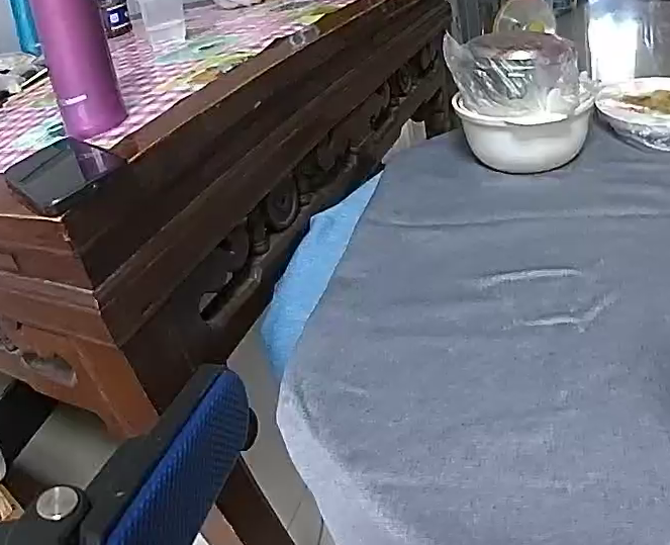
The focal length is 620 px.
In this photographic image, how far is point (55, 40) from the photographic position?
0.480 m

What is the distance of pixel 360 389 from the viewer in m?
0.488

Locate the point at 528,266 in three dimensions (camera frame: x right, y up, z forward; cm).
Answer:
(18.3, 0.4, 57.3)

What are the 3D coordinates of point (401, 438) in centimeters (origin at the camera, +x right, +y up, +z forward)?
(4.4, -12.0, 43.8)

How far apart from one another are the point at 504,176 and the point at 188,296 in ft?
1.367

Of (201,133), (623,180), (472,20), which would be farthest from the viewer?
(472,20)

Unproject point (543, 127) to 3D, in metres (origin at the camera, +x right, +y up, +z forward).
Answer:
(0.238, 0.167, 0.674)

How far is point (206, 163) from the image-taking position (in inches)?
21.17

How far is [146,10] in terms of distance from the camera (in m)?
0.825

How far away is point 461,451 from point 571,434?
0.254 feet

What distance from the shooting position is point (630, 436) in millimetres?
380

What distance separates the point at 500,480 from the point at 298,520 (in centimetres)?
80.2

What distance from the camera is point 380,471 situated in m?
0.417

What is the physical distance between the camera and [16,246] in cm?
44.5

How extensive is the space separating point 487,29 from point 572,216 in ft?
9.371

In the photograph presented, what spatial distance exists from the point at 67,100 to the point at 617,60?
3101 mm

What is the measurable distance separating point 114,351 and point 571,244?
0.435 meters

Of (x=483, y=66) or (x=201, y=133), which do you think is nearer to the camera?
(x=201, y=133)

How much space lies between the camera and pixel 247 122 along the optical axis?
585 mm

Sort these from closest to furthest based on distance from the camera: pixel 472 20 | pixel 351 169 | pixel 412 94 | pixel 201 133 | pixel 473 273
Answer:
1. pixel 201 133
2. pixel 473 273
3. pixel 351 169
4. pixel 412 94
5. pixel 472 20

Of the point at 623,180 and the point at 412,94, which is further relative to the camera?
the point at 412,94

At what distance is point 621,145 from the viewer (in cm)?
73.9

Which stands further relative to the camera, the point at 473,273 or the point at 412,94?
the point at 412,94
